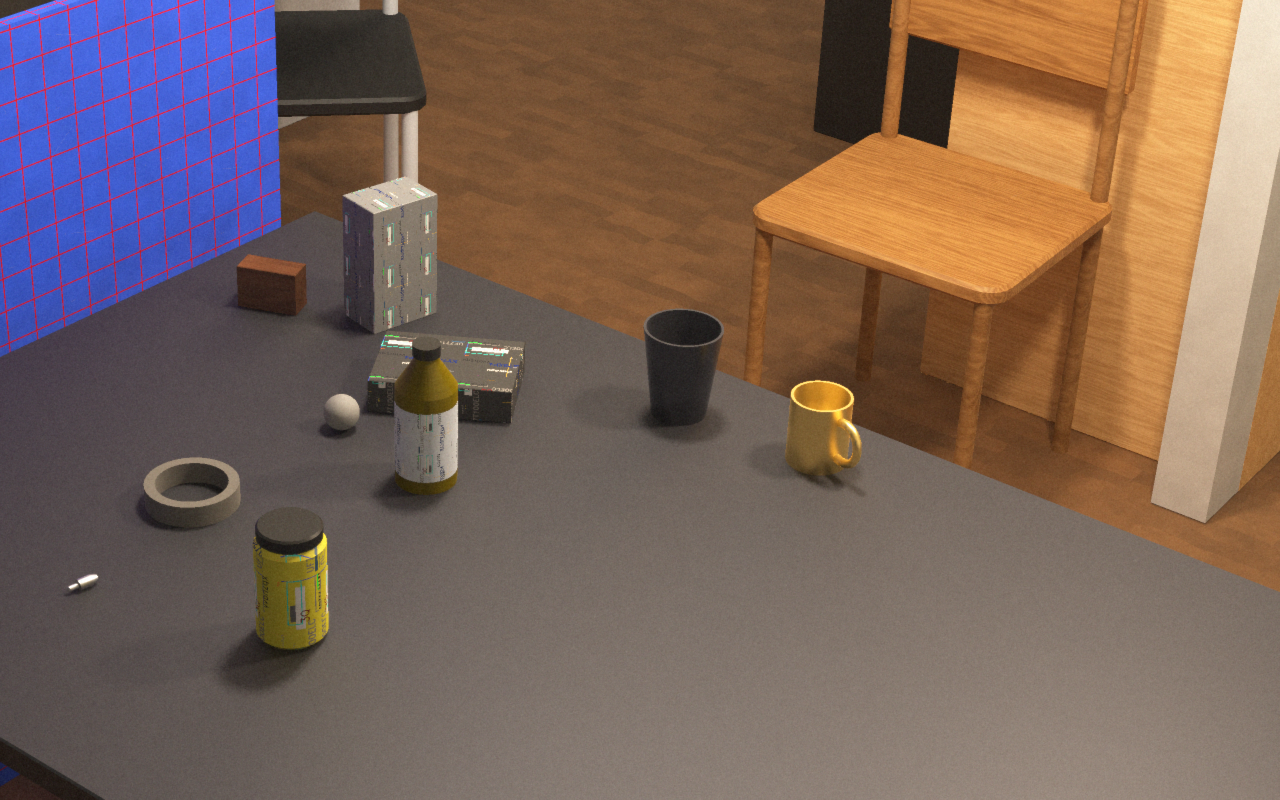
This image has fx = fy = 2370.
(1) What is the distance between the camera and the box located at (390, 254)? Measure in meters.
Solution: 2.77
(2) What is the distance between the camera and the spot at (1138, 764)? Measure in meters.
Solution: 2.17
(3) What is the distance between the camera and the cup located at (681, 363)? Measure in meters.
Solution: 2.60
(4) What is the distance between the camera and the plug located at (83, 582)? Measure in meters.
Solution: 2.32
